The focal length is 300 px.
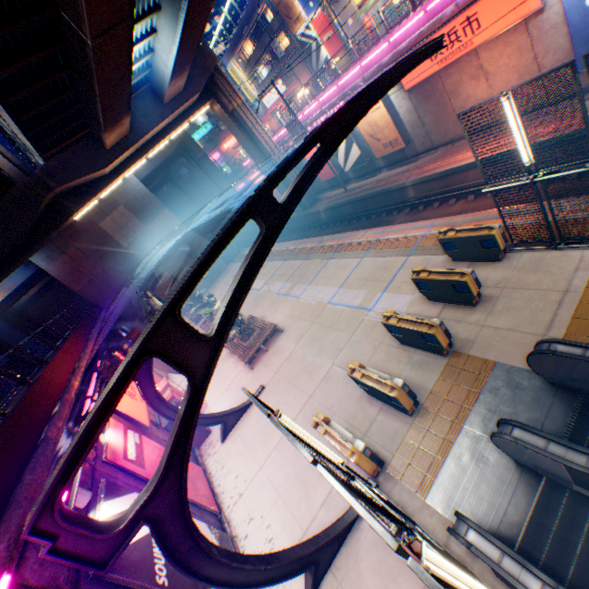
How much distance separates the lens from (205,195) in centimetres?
5657

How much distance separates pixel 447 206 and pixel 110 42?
1715 cm

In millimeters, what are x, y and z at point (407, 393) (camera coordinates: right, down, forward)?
(3026, 2624, 7889)

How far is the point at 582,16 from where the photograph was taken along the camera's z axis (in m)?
11.0

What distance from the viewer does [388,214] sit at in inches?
807

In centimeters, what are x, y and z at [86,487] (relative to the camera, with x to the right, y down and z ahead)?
(-484, 449, 690)

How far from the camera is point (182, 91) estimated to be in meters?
22.8

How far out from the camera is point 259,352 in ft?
53.7

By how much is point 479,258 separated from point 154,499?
37.4 feet

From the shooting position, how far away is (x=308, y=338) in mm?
14180

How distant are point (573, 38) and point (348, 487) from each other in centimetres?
1789

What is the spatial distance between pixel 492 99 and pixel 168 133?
2357cm

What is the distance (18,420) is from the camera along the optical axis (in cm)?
734

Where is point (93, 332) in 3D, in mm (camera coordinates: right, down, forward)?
(-13071, 2432, 19259)

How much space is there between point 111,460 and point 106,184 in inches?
810

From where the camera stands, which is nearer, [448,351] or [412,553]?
[412,553]

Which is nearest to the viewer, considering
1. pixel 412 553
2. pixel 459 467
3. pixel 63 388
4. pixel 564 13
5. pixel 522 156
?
pixel 412 553

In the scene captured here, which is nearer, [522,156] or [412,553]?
[412,553]

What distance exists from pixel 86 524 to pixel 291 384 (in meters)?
8.70

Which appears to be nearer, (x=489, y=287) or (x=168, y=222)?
(x=489, y=287)

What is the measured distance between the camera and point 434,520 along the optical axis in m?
6.37

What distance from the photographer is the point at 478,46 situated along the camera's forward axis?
1392 cm

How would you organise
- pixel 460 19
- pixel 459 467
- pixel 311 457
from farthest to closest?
pixel 460 19
pixel 459 467
pixel 311 457
